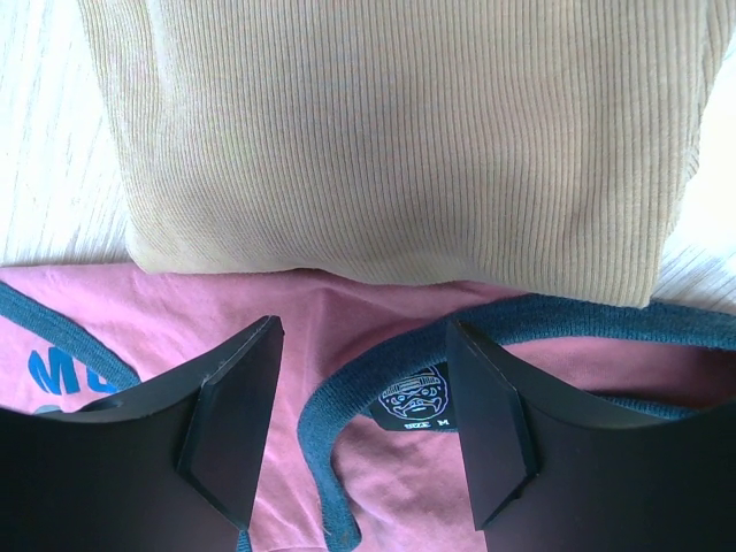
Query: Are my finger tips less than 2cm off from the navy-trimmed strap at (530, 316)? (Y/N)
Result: N
